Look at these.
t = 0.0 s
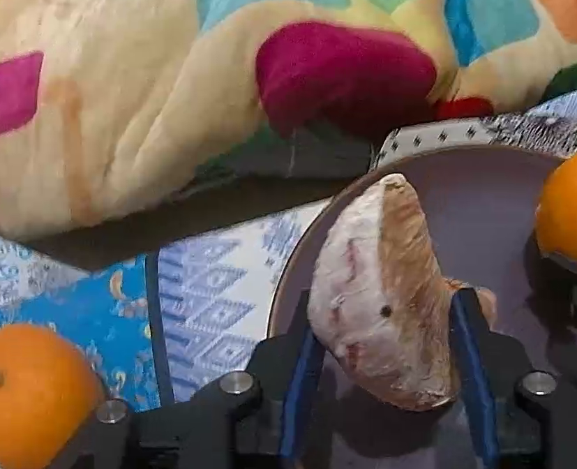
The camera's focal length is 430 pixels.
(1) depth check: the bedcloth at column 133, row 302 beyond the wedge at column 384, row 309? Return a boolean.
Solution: True
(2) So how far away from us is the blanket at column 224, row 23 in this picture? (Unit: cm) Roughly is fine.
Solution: 31 cm
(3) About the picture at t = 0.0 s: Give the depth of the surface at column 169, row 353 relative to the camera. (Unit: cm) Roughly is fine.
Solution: 18 cm
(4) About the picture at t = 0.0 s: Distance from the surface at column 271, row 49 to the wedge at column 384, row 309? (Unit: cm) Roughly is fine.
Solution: 26 cm
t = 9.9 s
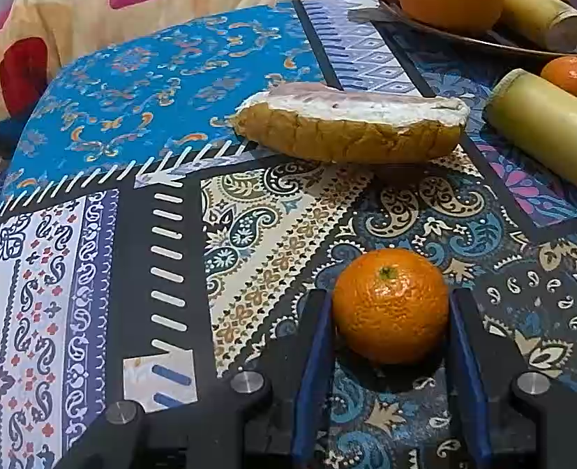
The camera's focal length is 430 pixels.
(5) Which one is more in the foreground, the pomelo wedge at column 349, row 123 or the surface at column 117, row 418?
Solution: The surface at column 117, row 418
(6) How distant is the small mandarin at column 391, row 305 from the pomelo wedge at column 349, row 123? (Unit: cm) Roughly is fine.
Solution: 7 cm
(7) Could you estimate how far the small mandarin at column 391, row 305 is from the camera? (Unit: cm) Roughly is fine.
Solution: 11 cm
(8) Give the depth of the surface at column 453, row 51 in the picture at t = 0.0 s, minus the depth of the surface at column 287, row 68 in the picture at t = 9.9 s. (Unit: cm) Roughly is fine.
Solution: 11 cm
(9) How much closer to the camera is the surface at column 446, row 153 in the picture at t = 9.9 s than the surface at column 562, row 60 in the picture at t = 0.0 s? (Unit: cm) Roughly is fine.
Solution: 20 cm
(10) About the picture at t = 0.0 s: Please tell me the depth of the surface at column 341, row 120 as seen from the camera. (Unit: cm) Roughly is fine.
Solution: 34 cm
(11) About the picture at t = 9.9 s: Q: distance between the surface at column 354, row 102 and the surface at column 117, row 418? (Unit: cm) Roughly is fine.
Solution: 13 cm
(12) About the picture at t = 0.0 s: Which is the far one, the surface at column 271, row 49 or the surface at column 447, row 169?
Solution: The surface at column 271, row 49
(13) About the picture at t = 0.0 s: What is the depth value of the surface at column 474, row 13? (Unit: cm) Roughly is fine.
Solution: 37 cm
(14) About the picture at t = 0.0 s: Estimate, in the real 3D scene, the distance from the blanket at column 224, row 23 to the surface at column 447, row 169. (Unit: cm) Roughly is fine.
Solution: 22 cm
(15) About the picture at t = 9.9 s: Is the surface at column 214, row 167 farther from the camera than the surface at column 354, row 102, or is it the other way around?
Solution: The surface at column 214, row 167
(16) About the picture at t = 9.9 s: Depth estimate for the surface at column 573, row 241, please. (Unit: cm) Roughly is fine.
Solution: 14 cm
